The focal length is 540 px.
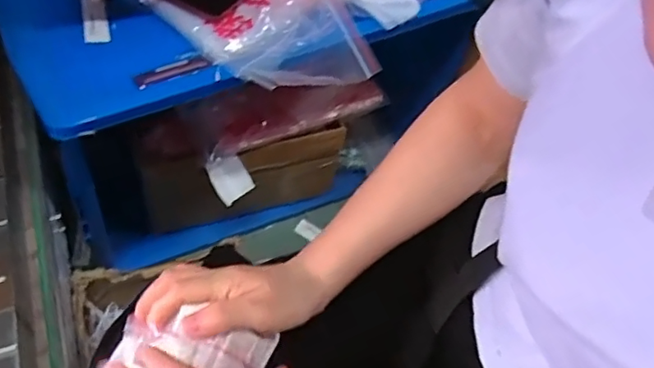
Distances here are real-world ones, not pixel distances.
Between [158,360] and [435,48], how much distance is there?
2.330 ft

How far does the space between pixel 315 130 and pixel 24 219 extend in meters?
0.467

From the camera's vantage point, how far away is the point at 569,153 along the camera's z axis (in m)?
0.292

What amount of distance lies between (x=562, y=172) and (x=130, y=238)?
2.422 ft

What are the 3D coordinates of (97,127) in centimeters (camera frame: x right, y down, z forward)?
(-24.5, -5.9, 54.4)

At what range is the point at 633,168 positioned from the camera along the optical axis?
267 millimetres

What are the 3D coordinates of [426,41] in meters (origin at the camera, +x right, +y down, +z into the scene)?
(0.153, -0.230, 0.894)

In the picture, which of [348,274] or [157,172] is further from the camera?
[157,172]

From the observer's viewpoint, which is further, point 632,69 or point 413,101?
point 413,101

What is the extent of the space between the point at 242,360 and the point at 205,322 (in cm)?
4.2

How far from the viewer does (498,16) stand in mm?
393

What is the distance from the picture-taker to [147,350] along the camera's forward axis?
0.339 meters

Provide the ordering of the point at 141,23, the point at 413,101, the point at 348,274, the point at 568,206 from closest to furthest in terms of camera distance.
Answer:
the point at 568,206 < the point at 348,274 < the point at 141,23 < the point at 413,101

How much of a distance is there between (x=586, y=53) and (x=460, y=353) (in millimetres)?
247

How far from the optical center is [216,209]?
0.928 meters

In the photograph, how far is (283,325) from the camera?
41.1 cm

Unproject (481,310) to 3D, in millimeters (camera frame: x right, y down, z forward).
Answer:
(110, 91, 442)

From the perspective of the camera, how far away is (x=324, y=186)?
3.373ft

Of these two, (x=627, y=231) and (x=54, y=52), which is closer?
(x=627, y=231)

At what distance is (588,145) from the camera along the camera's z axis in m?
0.285

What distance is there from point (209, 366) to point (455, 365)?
0.184m

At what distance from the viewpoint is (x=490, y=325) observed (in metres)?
0.429

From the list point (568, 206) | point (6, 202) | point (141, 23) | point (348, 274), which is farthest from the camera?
point (141, 23)
